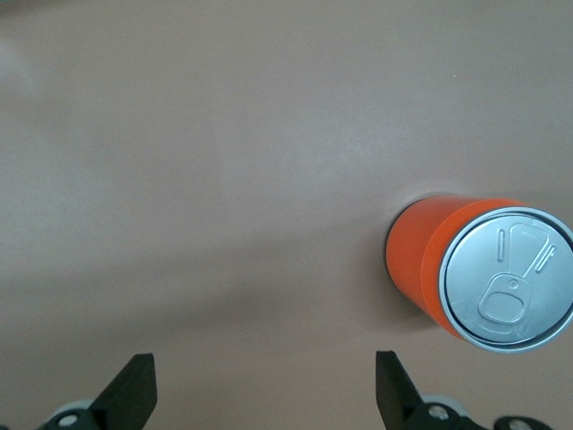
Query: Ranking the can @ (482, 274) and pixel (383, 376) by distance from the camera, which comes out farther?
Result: The can @ (482, 274)
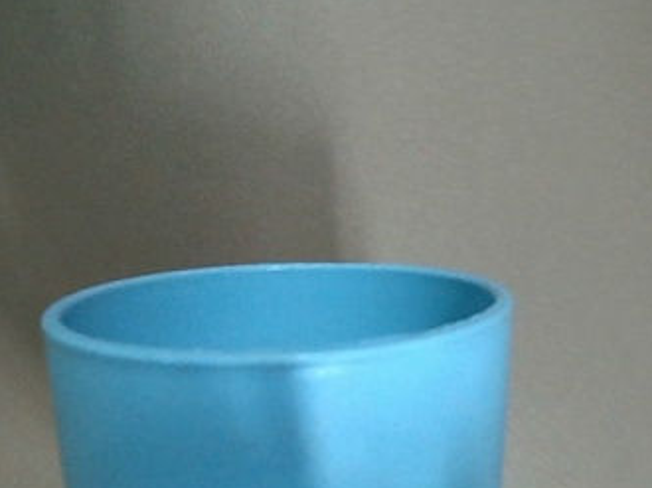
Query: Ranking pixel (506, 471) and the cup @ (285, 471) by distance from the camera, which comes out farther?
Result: Pixel (506, 471)
